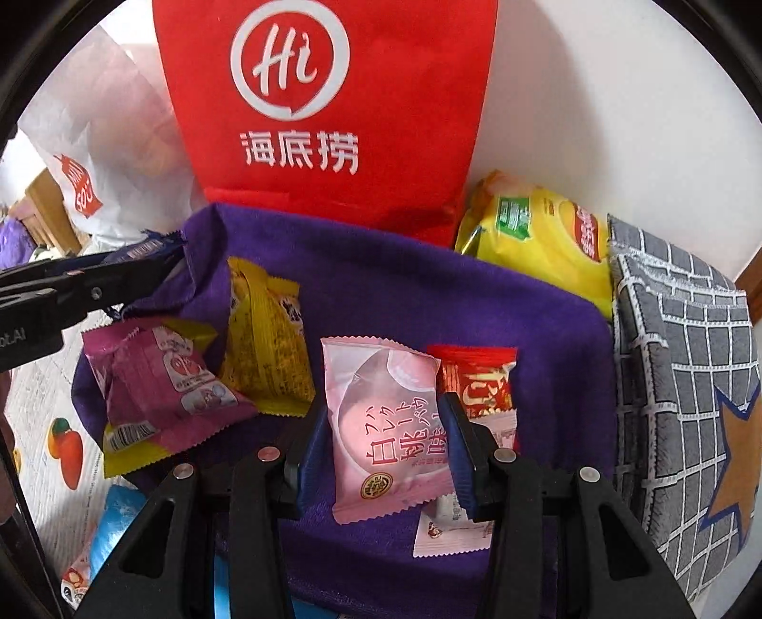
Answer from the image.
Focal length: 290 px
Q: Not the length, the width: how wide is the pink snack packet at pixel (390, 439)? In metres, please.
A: It measures about 0.037 m.
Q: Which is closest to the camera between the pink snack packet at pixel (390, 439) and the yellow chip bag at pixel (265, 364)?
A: The pink snack packet is closer to the camera.
